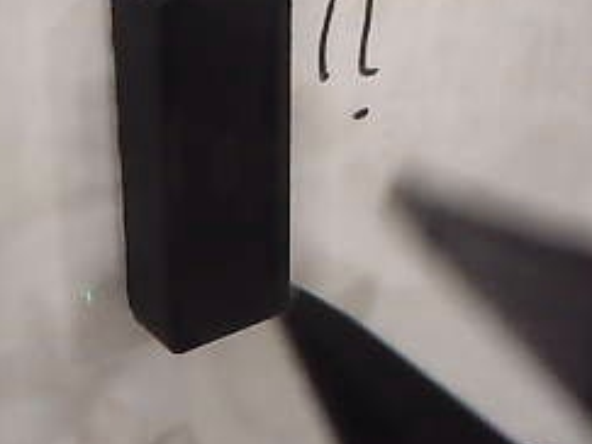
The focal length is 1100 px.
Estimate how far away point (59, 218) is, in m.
0.349
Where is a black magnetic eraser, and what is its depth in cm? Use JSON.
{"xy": [200, 23], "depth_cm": 31.4}
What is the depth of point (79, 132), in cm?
34.2
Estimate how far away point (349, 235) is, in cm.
41.9
